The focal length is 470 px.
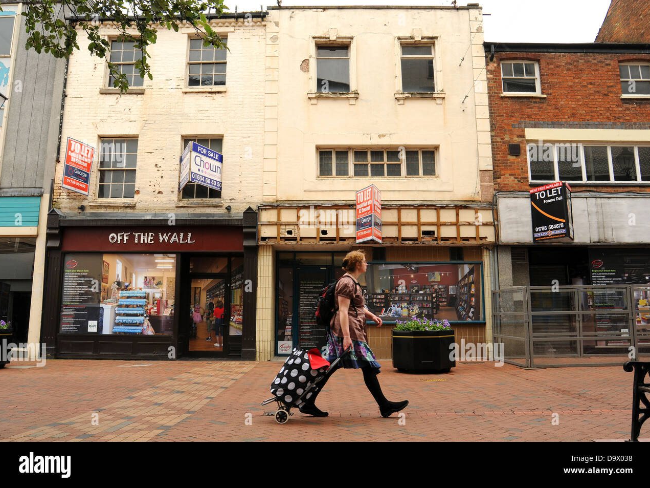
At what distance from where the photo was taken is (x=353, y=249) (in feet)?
43.2

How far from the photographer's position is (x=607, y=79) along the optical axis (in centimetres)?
1378

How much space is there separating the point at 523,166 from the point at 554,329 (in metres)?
4.87

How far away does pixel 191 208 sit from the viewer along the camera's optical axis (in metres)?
13.2

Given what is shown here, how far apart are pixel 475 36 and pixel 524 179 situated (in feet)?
15.0

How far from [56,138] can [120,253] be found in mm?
3936

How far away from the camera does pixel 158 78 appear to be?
549 inches

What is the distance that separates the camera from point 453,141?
532 inches

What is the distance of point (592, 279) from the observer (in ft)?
41.9

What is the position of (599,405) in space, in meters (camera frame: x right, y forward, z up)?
(3.63, 6.19, -2.14)

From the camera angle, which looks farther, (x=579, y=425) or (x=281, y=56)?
(x=281, y=56)

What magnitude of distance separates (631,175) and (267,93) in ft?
35.5

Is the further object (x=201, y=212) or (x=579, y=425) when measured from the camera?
(x=201, y=212)

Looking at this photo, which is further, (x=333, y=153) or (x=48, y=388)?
(x=333, y=153)

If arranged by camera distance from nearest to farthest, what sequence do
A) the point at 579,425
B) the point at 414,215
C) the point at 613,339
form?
the point at 579,425 < the point at 613,339 < the point at 414,215

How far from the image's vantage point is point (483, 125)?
1349cm

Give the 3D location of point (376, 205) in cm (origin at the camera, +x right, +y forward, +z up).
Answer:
(132, 1211, 100)

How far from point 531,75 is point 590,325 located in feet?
24.8

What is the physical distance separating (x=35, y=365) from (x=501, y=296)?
11749 millimetres

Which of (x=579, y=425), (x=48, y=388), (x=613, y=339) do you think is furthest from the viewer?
(x=613, y=339)

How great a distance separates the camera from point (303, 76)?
13861 mm

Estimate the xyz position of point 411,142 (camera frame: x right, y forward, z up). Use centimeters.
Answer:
(250, 1350, 293)

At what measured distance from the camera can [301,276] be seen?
44.6ft
